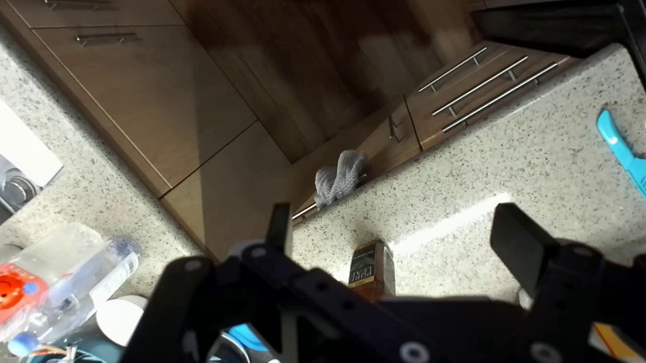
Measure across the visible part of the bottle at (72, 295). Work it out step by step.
True size ≈ 7.6 cm
Edge pixels: (60, 282), (90, 316)
Apparent size = √((90 - 60)² + (316 - 282)²) = 45 px
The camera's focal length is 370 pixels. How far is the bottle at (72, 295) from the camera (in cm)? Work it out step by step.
Distance from the camera = focal length · true size / apparent size = 370 · 7.6 / 45 = 62.5 cm
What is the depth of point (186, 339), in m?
0.082
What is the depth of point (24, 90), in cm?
65.3
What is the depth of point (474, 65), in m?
0.970
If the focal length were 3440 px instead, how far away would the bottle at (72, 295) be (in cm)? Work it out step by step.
Distance from the camera = focal length · true size / apparent size = 3440 · 7.6 / 45 = 581.0 cm
